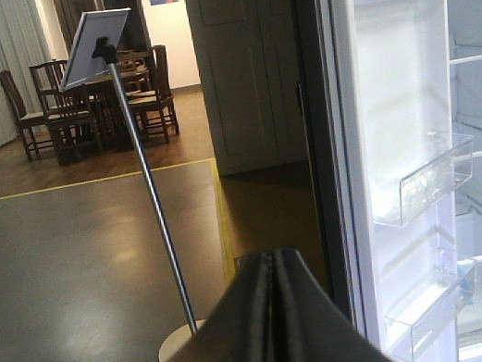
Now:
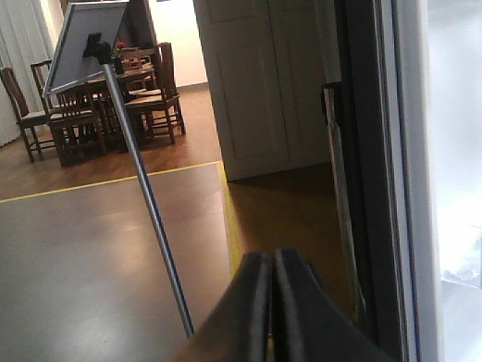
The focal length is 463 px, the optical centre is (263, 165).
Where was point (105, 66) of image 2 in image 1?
[112, 65]
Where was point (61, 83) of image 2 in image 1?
[73, 81]
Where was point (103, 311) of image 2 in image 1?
[104, 291]
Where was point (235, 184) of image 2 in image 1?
[227, 179]
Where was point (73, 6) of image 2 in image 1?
[86, 15]
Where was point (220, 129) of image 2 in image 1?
[212, 126]
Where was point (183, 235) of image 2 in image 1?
[178, 225]
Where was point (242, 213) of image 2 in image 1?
[233, 204]
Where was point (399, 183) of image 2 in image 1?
[340, 149]
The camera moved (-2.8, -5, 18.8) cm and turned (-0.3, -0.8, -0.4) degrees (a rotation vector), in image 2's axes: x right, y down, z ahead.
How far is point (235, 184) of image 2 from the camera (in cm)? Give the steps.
Same point in image 1: (227, 179)
Lens distortion: small
With the camera's turn undone = (227, 179) rotated by (0.3, 0.8, 0.4) degrees = (233, 176)
Disparity in y = 176 - 184 = -8 px, too small to triangulate
Depth by eye ≈ 319.4 cm
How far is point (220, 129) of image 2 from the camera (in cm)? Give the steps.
Same point in image 1: (212, 126)
Lens distortion: small
With the camera's turn undone = (212, 126) rotated by (0.3, 0.8, 0.4) degrees = (219, 123)
Disparity in y = 123 - 129 = -6 px, too small to triangulate
Depth by eye ≈ 325.1 cm
